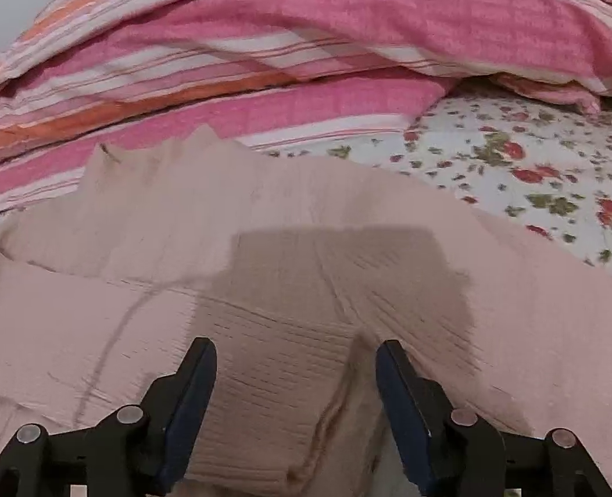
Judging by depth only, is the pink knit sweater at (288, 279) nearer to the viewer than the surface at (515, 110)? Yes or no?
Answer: Yes
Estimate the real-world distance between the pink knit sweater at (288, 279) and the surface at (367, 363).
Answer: 5.6 cm
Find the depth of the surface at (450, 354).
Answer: 12.2 cm
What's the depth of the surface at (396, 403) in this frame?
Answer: 9.3 cm
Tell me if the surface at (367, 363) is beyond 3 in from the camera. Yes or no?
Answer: Yes
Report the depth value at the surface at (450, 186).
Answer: 20.1 cm
